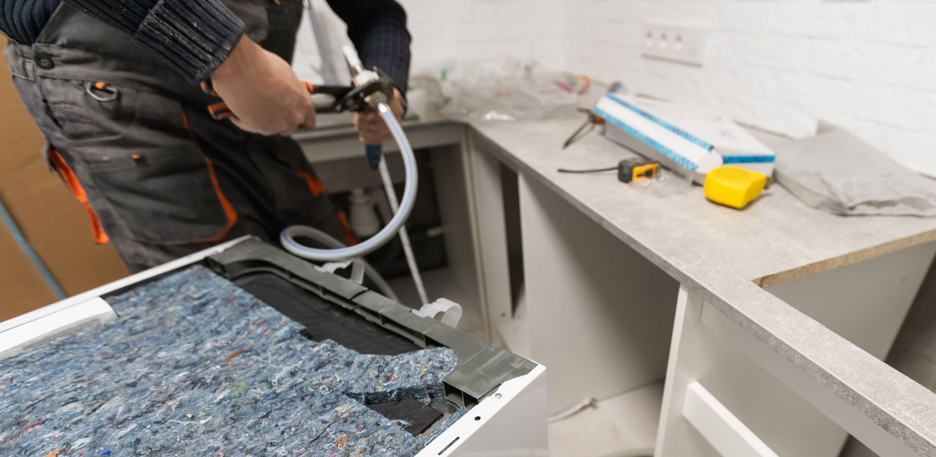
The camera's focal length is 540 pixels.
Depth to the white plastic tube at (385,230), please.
912 millimeters.

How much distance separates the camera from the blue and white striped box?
1051 millimeters.

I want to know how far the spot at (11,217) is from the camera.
1154 millimeters.

